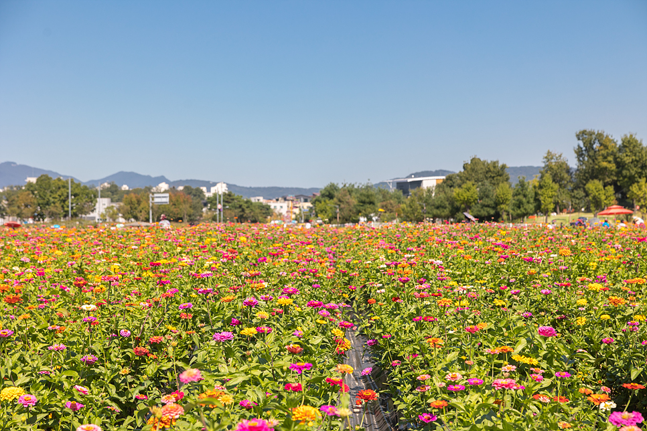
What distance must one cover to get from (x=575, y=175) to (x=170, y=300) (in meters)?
82.0

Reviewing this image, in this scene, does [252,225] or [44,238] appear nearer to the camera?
[44,238]

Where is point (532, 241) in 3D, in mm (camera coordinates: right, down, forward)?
(4672, 591, 8609)

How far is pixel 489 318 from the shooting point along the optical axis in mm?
3969

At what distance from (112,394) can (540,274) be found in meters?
5.35

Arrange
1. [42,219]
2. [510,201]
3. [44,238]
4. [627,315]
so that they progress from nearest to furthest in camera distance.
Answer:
[627,315]
[44,238]
[510,201]
[42,219]

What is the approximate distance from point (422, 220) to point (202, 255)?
48609 millimetres

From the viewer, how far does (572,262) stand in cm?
634

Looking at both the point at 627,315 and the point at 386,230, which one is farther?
the point at 386,230

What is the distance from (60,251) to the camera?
6.74 metres

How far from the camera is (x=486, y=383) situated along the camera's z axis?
2.84 m

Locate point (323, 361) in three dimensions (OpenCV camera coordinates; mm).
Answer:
(3, 1261, 3324)

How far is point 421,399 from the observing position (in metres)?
3.03

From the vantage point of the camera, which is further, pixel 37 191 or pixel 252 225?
pixel 37 191

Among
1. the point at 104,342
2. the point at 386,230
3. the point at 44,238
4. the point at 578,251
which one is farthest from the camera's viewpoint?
the point at 386,230

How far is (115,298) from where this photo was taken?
15.0ft

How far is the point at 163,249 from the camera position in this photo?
7.68 meters

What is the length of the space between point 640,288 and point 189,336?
5725mm

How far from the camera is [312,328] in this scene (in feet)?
12.1

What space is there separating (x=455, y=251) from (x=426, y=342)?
14.4 feet

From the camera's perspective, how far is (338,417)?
265 centimetres

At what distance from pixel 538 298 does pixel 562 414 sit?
2.20 metres

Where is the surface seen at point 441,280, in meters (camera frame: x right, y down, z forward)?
(1.58, 0.87, 5.17)
